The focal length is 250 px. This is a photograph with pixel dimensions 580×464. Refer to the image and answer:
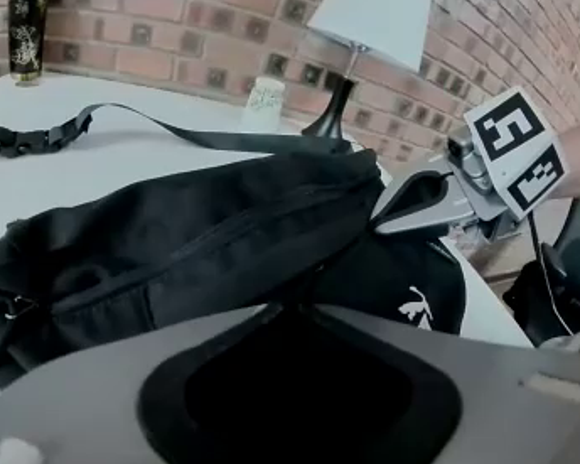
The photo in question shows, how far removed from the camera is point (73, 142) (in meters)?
0.23

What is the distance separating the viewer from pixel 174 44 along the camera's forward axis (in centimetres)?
38.9

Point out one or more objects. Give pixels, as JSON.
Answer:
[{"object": "dark can", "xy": [27, 29]}]

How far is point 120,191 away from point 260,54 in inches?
17.72

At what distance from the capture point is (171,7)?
0.34 m

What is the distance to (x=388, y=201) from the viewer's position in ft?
0.86

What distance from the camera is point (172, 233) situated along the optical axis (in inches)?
5.49

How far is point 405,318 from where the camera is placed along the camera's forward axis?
0.17 m

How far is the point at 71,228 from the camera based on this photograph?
4.82 inches

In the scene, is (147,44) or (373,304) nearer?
(373,304)

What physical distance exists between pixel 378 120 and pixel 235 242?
0.60 m

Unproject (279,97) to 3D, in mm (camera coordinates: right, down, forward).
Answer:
(-19, -232, 398)

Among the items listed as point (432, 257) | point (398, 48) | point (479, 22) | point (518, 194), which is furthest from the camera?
point (479, 22)

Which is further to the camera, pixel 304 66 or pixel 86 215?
pixel 304 66

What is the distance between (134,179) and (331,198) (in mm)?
193

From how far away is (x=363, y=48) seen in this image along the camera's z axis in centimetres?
34.7

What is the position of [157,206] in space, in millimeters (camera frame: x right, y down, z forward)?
(-82, -14, 148)

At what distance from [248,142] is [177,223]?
240mm
